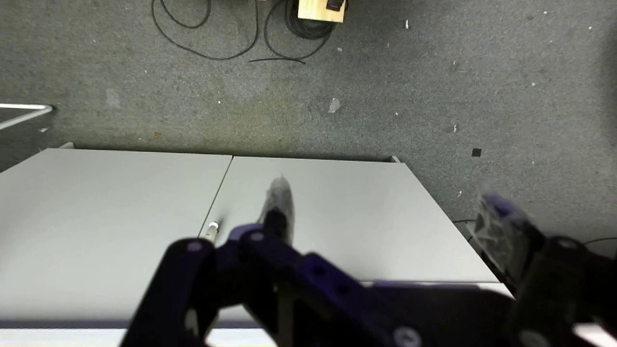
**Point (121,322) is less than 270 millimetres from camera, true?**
no

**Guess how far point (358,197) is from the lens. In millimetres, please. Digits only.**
954

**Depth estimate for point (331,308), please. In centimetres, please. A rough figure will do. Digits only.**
8

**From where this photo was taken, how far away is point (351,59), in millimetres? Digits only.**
1185

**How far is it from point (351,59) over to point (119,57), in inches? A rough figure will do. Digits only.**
30

